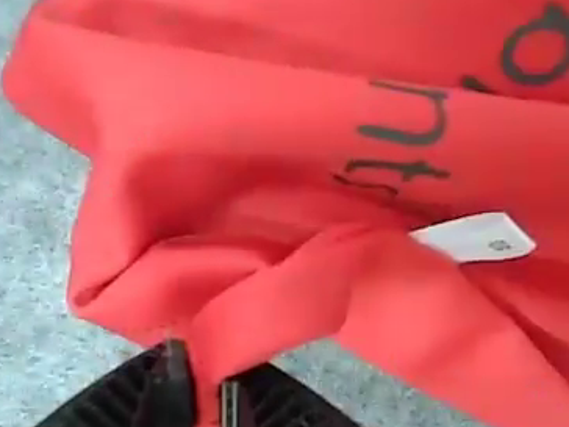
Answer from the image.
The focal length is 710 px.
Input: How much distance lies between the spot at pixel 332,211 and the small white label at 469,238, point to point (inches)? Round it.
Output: 1 inch
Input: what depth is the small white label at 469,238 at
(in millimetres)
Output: 135 millimetres or so.
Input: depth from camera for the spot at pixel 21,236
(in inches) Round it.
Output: The spot at pixel 21,236 sits about 6 inches away.
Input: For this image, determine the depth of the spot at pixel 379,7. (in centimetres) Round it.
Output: 12 centimetres, roughly.
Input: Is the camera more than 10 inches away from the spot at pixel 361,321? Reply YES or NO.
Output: NO
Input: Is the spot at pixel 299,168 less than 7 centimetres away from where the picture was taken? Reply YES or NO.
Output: NO
